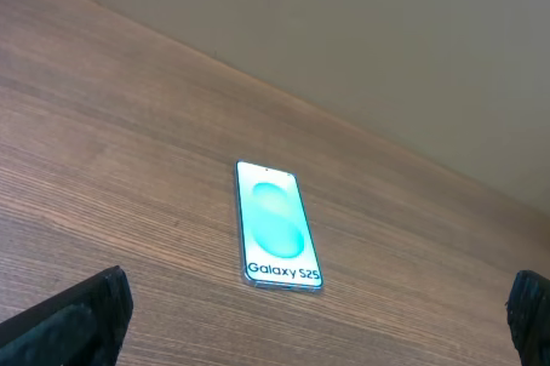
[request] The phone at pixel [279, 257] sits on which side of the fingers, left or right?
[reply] Left
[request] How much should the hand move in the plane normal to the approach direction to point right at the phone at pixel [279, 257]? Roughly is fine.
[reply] 4cm to the left, 15cm down
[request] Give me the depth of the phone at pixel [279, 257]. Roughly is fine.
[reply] 33cm
